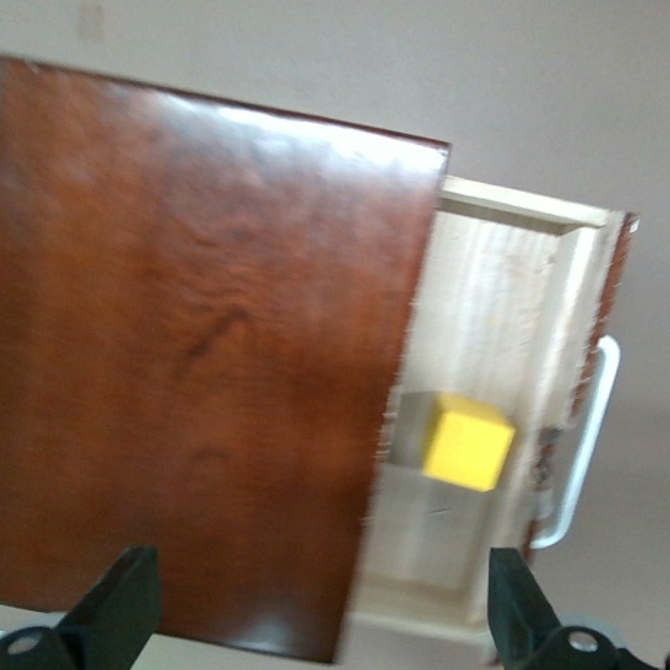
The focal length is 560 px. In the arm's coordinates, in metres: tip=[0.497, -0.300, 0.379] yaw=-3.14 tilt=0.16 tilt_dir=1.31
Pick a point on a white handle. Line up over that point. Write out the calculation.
White handle: pixel (553, 532)
Where the gripper would land: (354, 387)
Offset right in the picture ≈ 0.145 m
Offset up in the picture ≈ -0.134 m
Picture right, in the arm's axes = (cos(yaw), sin(yaw)) = (cos(-3.14), sin(-3.14)) = (-1.000, -0.002)
Picture up, in the arm's axes = (-sin(yaw), cos(yaw)) = (0.002, -1.000)
Move = offset right × picture right + offset up × picture up = 0.145 × (-1.000, -0.002) + (-0.134) × (0.002, -1.000) = (-0.145, 0.134) m
New position = tip + move = (0.497, -0.300) + (-0.145, 0.134) = (0.352, -0.166) m
Distance to move = √((-0.145)² + 0.134²) = 0.197 m
Lined up before moving (within 0.02 m)? 0.197 ≥ 0.02, so no
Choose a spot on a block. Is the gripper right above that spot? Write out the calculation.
Block: pixel (469, 435)
Where the gripper would land: (354, 387)
Offset right in the picture ≈ 0.075 m
Offset up in the picture ≈ -0.046 m
Picture right, in the arm's axes = (cos(yaw), sin(yaw)) = (cos(-3.14), sin(-3.14)) = (-1.000, -0.002)
Picture up, in the arm's axes = (-sin(yaw), cos(yaw)) = (0.002, -1.000)
Move = offset right × picture right + offset up × picture up = 0.075 × (-1.000, -0.002) + (-0.046) × (0.002, -1.000) = (-0.075, 0.046) m
New position = tip + move = (0.497, -0.300) + (-0.075, 0.046) = (0.422, -0.254) m
Distance to move = √((-0.075)² + 0.046²) = 0.088 m
Lined up (within 0.02 m)? 0.088 ≥ 0.02, so no
